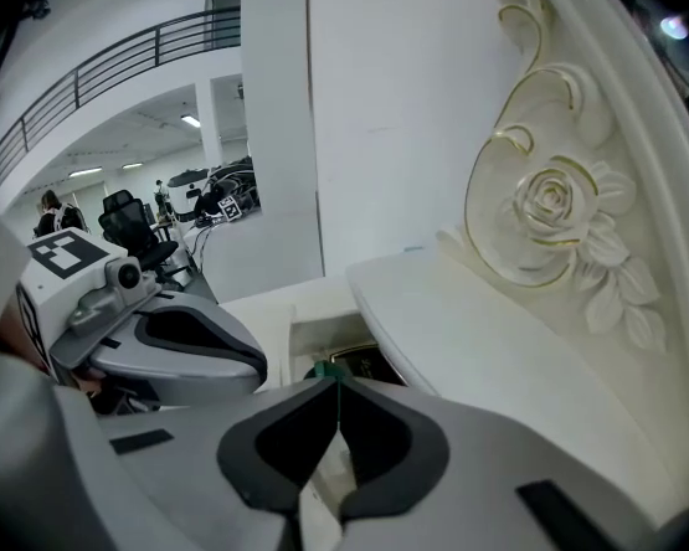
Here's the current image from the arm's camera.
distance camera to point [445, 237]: 20 cm
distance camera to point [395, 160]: 30 cm
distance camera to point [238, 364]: 9 cm
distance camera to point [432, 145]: 22 cm
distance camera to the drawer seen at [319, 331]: 18 cm
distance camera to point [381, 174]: 35 cm
